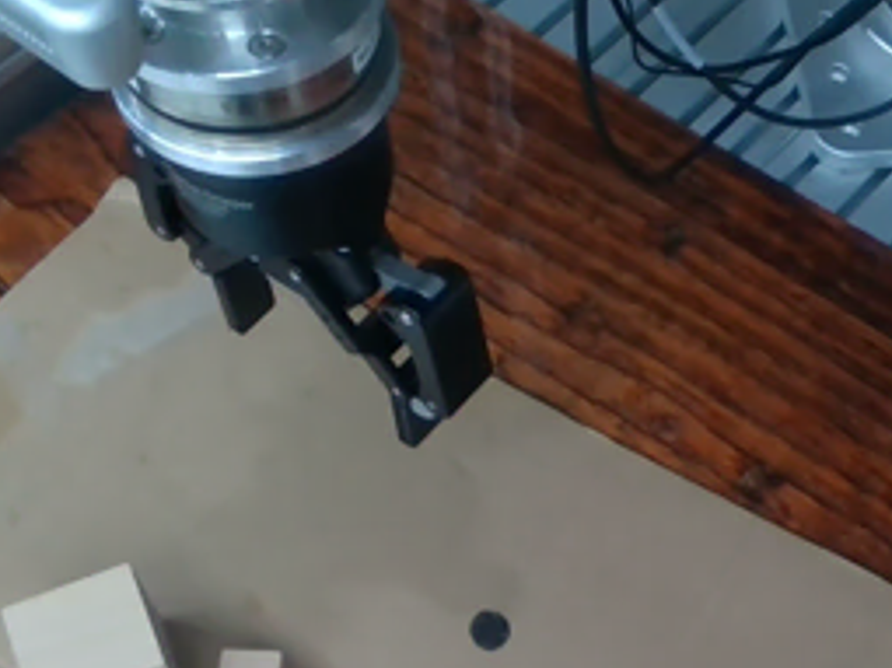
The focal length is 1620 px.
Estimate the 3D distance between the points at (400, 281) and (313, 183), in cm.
5.0
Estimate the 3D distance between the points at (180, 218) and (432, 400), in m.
0.13
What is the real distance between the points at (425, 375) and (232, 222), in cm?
8.6
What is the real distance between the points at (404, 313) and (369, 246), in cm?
2.8
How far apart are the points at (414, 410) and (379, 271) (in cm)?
7.5
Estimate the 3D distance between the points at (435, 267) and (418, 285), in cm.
0.9
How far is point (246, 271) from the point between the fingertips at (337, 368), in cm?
5.2
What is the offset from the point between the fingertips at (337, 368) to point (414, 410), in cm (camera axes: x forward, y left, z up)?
-3.8, -3.6, -1.9
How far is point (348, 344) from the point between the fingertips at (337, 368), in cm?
7.2
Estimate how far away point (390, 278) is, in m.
0.55
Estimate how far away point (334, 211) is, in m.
0.52
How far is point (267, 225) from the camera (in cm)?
51.8
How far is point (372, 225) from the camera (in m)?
0.54
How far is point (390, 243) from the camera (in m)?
0.55
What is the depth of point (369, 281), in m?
0.55
